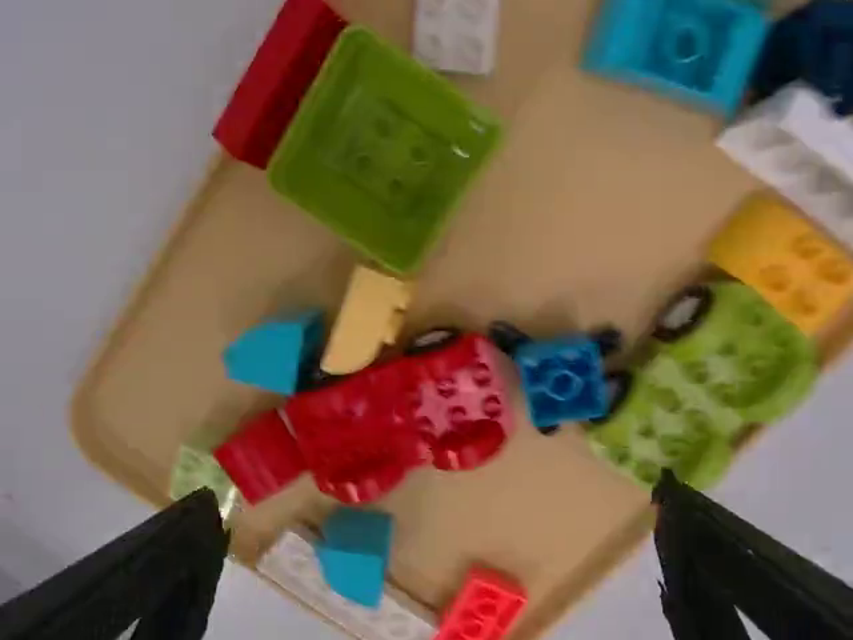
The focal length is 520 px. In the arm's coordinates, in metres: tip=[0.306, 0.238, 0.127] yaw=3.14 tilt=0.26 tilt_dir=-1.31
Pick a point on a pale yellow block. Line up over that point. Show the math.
Pale yellow block: pixel (360, 322)
Spot straight below the gripper: (461, 342)
Error right in the picture ≈ -0.041 m
Error up in the picture ≈ 0.011 m
Picture right, in the arm's axes = (cos(yaw), sin(yaw)) = (cos(3.14), sin(3.14)) = (-1.000, 0.002)
Picture up, in the arm's axes = (-sin(yaw), cos(yaw)) = (-0.002, -1.000)
Move = error right * picture right + error up * picture up = -0.041 * (-1.000, 0.002) + 0.011 * (-0.002, -1.000) = (0.041, -0.011) m
New position = tip + move = (0.306, 0.238) + (0.041, -0.011) = (0.347, 0.227) m
Length of the move = sqrt(0.041^2 + (-0.011)^2) = 0.042 m
Lined up before moving (within 0.02 m)? 0.042 >= 0.02, so no
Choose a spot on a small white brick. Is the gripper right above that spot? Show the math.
Small white brick: pixel (457, 32)
Spot straight below the gripper: (461, 342)
Error right in the picture ≈ -0.002 m
Error up in the picture ≈ 0.126 m
Picture right, in the arm's axes = (cos(yaw), sin(yaw)) = (cos(3.14), sin(3.14)) = (-1.000, 0.002)
Picture up, in the arm's axes = (-sin(yaw), cos(yaw)) = (-0.002, -1.000)
Move = error right * picture right + error up * picture up = -0.002 * (-1.000, 0.002) + 0.126 * (-0.002, -1.000) = (0.002, -0.126) m
New position = tip + move = (0.306, 0.238) + (0.002, -0.126) = (0.308, 0.112) m
Length of the move = sqrt(0.002^2 + (-0.126)^2) = 0.126 m
Lined up (within 0.02 m)? 0.126 >= 0.02, so no
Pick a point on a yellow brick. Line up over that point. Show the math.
Yellow brick: pixel (785, 262)
Spot straight below the gripper: (461, 342)
Error right in the picture ≈ 0.132 m
Error up in the picture ≈ 0.034 m
Picture right, in the arm's axes = (cos(yaw), sin(yaw)) = (cos(3.14), sin(3.14)) = (-1.000, 0.002)
Picture up, in the arm's axes = (-sin(yaw), cos(yaw)) = (-0.002, -1.000)
Move = error right * picture right + error up * picture up = 0.132 * (-1.000, 0.002) + 0.034 * (-0.002, -1.000) = (-0.132, -0.034) m
New position = tip + move = (0.306, 0.238) + (-0.132, -0.034) = (0.174, 0.204) m
Length of the move = sqrt((-0.132)^2 + (-0.034)^2) = 0.136 m
Lined up before moving (within 0.02 m)? 0.136 >= 0.02, so no
